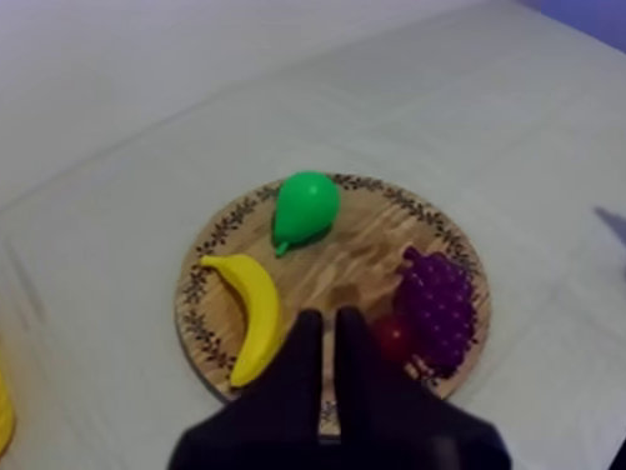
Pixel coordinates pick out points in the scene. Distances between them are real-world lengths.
(1) Judging from the image, how far is pixel 587,58 from pixel 539,344? Roughly is fine. Write numbers in words.
Solution: thirty-one inches
(2) Judging from the image, how far is pixel 396,179 from pixel 365,35? Roughly is fine. Write numbers in words.
Solution: seventeen inches
(3) Judging from the image, how far is pixel 96,295 from pixel 288,165? Roughly is fine. Write numbers in words.
Solution: twelve inches
